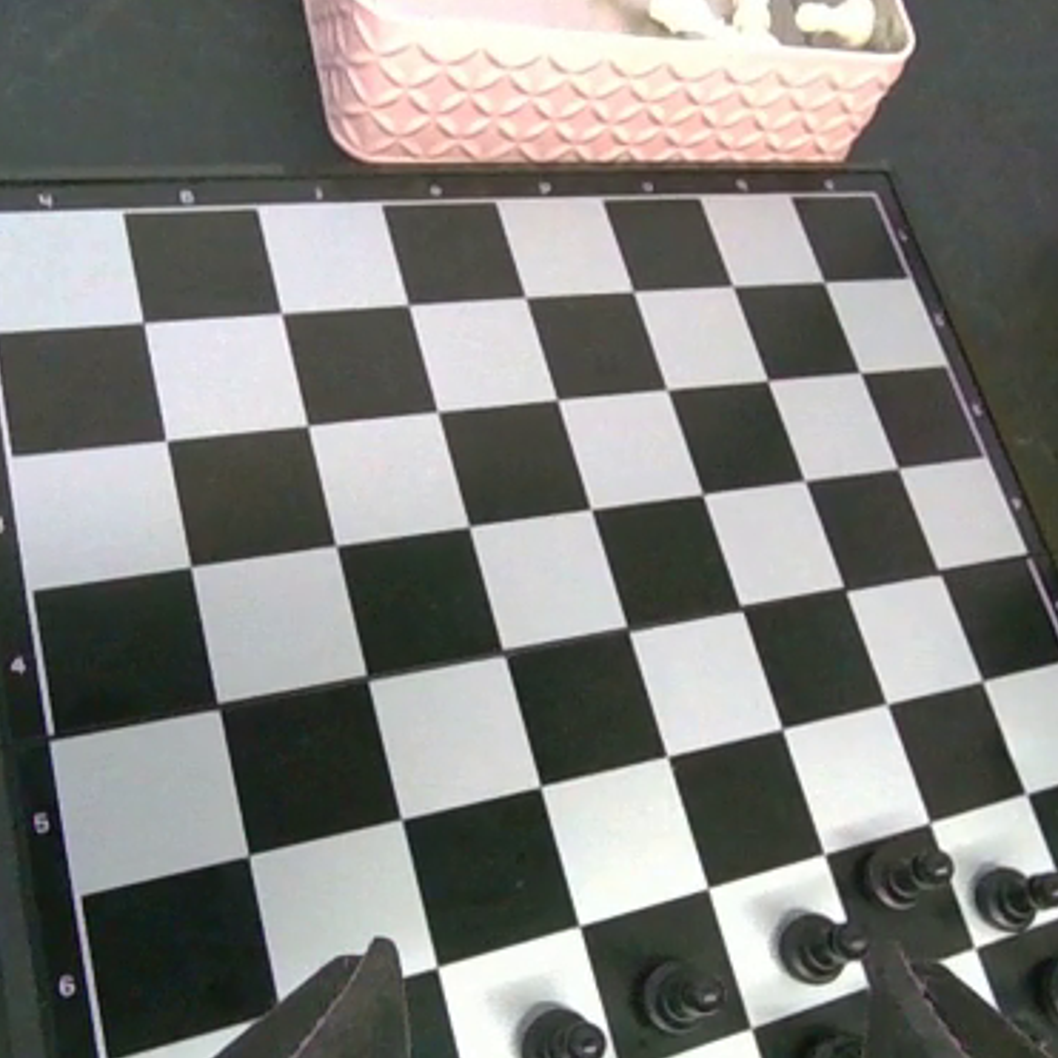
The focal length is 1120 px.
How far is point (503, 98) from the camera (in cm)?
30.3
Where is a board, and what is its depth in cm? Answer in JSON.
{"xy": [494, 568], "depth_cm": 26.5}
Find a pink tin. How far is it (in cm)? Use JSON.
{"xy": [463, 52], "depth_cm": 28.6}
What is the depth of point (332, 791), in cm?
23.5
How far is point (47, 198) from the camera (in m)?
0.26
